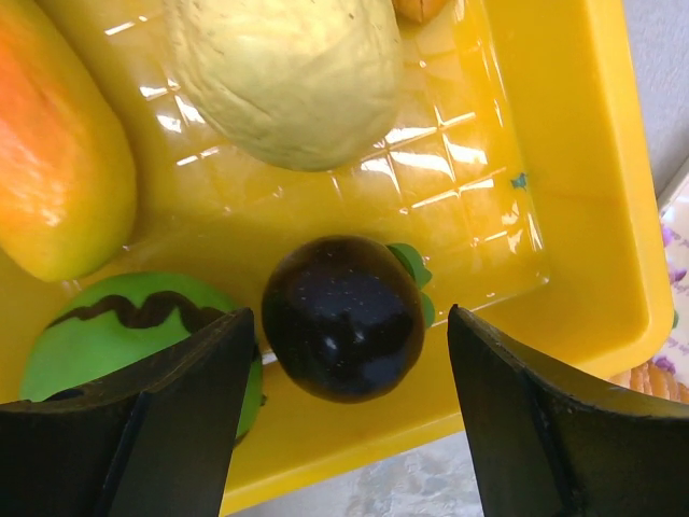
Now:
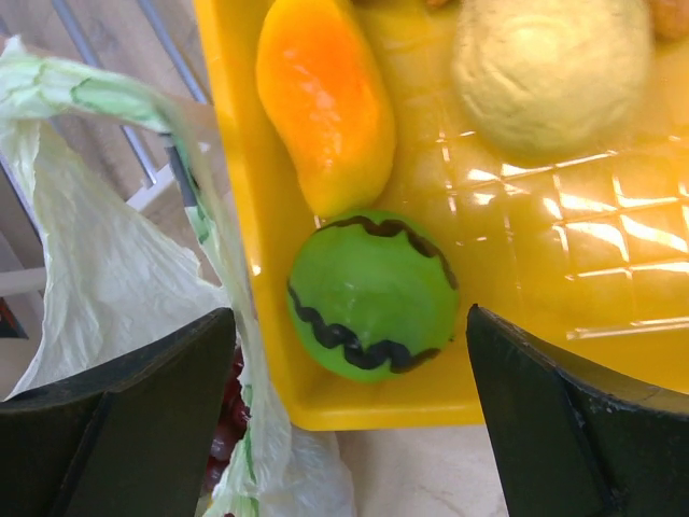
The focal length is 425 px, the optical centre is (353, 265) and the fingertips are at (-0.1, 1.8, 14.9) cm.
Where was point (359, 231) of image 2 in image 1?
[110, 323]
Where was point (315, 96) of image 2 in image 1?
out of view
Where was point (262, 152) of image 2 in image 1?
out of view
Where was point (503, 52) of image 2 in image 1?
[225, 65]
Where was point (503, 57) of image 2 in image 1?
[227, 72]
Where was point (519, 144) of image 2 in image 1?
[280, 162]
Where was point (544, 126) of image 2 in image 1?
[300, 149]
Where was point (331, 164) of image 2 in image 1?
[36, 217]
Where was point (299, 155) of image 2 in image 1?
out of view
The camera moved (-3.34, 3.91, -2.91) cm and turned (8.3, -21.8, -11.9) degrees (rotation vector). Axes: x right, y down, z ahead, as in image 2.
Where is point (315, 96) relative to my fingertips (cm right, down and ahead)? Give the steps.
Match in image 1: out of view, so can't triangulate
Depth by eye: about 19.8 cm
Right of the camera = (x - centre x) * depth / focal length = (315 - 353) * 19.8 / 425 = -1.8 cm
Down from the camera = (y - centre y) * depth / focal length = (96 - 265) * 19.8 / 425 = -7.9 cm
From the fingertips = (right, down, depth) - fingertips = (-1.8, -7.9, 19.8) - (-0.1, 1.8, 14.9) = (-1.7, -9.7, 4.9) cm
Between the fingers? no
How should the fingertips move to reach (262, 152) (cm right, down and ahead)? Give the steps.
Match in image 1: out of view, so can't triangulate
Depth by eye: about 21.6 cm
Right of the camera = (x - centre x) * depth / focal length = (262 - 353) * 21.6 / 425 = -4.6 cm
Down from the camera = (y - centre y) * depth / focal length = (152 - 265) * 21.6 / 425 = -5.7 cm
From the fingertips = (right, down, depth) - fingertips = (-4.6, -5.7, 21.6) - (-0.1, 1.8, 14.9) = (-4.5, -7.5, 6.7) cm
Between the fingers? no
